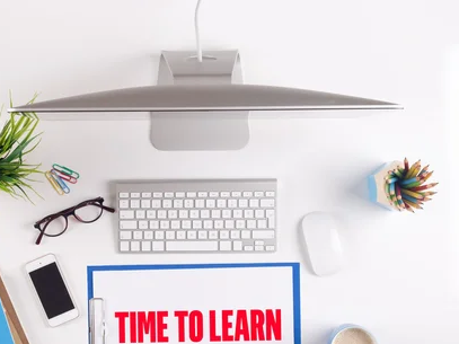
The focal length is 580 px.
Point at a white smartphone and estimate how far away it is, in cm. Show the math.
Pixel: (52, 290)
Endpoints: (38, 258), (65, 322)
Apparent size = sqrt((65 - 38)^2 + (322 - 258)^2) = 69 px
Real size: about 11.8 cm
Distance from the camera = focal length * real size / apparent size = 580 * 11.8 / 69 = 99.2 cm
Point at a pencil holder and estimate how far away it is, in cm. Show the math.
Pixel: (400, 186)
Endpoints: (368, 186), (437, 184)
Apparent size = sqrt((437 - 368)^2 + (186 - 184)^2) = 69 px
Real size: about 11.1 cm
Distance from the camera = focal length * real size / apparent size = 580 * 11.1 / 69 = 93.3 cm
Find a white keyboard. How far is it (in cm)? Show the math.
Pixel: (196, 215)
Endpoints: (117, 215), (275, 215)
Apparent size = 275 - 117 = 158 px
Real size: about 27.0 cm
Distance from the camera = focal length * real size / apparent size = 580 * 27.0 / 158 = 99.1 cm
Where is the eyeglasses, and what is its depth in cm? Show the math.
Pixel: (77, 211)
Endpoints: (35, 228), (112, 208)
Apparent size = sqrt((112 - 35)^2 + (228 - 208)^2) = 80 px
Real size: about 13.7 cm
Distance from the camera = focal length * real size / apparent size = 580 * 13.7 / 80 = 99.3 cm
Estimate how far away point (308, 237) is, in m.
0.99
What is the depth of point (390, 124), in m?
0.99
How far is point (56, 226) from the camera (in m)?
1.00
